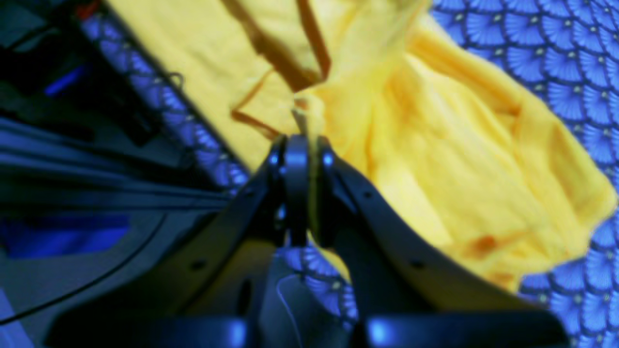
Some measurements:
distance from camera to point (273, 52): 8 inches
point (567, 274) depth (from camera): 7 inches
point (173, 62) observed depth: 8 inches
